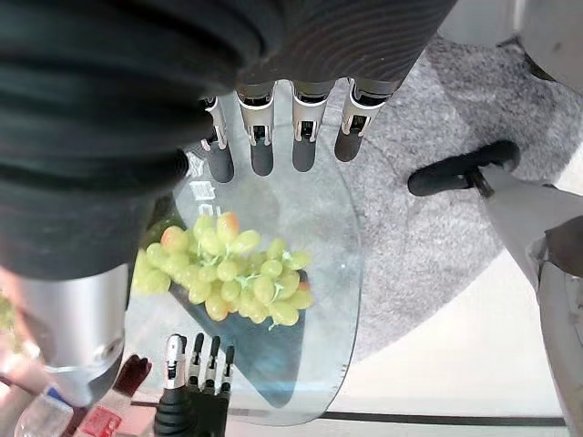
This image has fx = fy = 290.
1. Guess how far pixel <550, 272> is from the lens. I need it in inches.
Close to 11.5 in.
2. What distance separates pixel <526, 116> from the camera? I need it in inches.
The camera is 20.5 in from pixel <526, 116>.
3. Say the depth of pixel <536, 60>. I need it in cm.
Roughly 19.8 cm from the viewpoint.
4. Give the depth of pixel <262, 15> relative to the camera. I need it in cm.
It's about 5.4 cm away.
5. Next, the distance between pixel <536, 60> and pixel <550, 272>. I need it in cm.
That's roughly 20.9 cm.
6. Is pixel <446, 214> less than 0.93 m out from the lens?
yes
